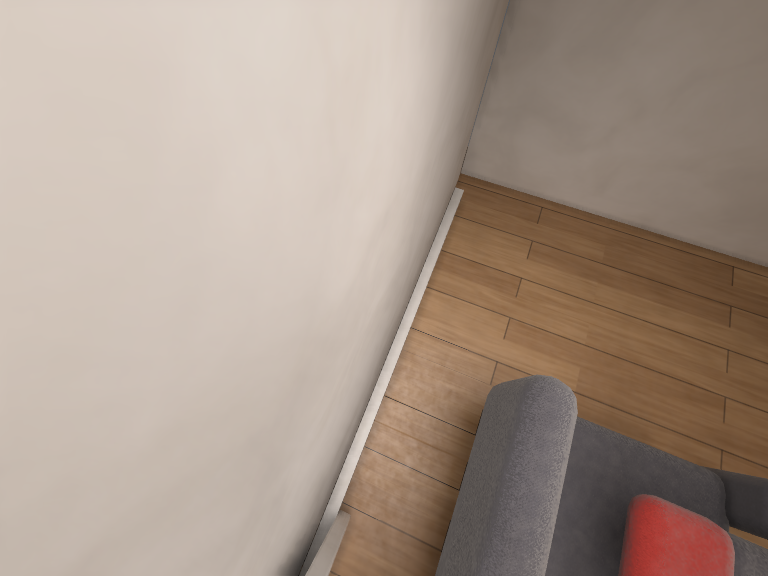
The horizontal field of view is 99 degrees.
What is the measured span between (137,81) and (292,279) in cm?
21.6

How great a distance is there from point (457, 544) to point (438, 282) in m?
1.34

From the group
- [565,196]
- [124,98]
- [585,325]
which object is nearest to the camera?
[124,98]

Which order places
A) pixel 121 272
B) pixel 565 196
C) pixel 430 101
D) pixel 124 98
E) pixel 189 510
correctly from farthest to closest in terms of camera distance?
pixel 565 196
pixel 430 101
pixel 189 510
pixel 121 272
pixel 124 98

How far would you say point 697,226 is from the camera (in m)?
1.97

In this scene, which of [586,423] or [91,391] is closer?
[91,391]

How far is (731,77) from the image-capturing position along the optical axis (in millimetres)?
1293

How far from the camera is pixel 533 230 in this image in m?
2.17

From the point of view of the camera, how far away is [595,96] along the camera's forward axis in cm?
154.7

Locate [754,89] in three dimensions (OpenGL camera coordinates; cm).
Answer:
(147.2, 78.9, -129.8)

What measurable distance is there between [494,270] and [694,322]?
1184 millimetres

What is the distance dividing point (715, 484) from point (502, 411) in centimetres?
98.1

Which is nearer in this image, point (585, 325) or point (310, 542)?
point (310, 542)

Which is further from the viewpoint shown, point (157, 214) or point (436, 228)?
point (436, 228)

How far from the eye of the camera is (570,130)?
174.3 centimetres

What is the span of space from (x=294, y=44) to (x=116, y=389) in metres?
0.23

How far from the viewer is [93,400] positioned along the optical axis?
0.17m

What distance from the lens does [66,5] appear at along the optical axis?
105mm

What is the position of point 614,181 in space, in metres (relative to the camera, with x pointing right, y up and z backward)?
(1.351, 0.624, -1.916)

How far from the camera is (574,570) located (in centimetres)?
118.6

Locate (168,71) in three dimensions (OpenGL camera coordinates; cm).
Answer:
(-9.4, 9.4, -14.2)

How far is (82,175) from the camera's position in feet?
0.41

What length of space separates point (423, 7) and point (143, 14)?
0.41m
